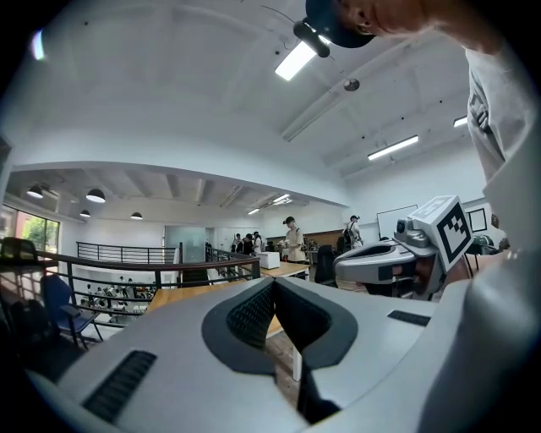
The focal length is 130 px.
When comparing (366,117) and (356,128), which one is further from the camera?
(356,128)

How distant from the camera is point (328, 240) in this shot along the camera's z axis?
4.622 m

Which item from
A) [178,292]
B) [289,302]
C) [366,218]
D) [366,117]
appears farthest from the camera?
[366,218]

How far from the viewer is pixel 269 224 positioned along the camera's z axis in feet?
22.110

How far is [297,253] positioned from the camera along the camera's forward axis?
8.284 feet

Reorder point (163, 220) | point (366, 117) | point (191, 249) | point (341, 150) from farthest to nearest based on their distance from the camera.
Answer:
point (191, 249) → point (163, 220) → point (341, 150) → point (366, 117)

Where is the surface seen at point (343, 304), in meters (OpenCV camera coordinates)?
(0.040, 0.049, 0.056)

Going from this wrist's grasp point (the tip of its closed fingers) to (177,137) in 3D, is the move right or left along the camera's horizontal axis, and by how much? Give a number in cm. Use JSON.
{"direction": "left", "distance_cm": 130.4}

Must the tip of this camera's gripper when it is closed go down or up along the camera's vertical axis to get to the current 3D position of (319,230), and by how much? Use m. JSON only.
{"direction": "down", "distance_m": 0.583}

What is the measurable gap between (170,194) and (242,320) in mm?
6751

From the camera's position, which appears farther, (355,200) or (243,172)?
(355,200)

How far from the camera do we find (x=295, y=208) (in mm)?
5889

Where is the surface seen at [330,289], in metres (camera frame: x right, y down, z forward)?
(0.040, 0.051, 0.074)

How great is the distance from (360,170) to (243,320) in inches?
182.08

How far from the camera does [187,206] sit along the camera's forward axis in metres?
5.712

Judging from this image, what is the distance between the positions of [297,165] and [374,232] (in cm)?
305.5

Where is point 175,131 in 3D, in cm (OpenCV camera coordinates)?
(-134.6, -117.3, 135.6)

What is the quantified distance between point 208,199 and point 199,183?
4.768 feet

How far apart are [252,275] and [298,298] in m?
1.830

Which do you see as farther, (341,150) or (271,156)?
(341,150)

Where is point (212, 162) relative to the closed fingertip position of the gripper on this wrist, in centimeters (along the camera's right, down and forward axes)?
(-82.0, -77.5, 150.2)

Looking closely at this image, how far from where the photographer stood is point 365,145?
2601mm

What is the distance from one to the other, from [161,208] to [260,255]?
5.869 m

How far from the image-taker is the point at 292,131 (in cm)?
243.3

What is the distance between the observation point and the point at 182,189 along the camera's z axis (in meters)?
4.765

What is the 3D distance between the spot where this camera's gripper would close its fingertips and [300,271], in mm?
2086

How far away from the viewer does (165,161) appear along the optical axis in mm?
1237
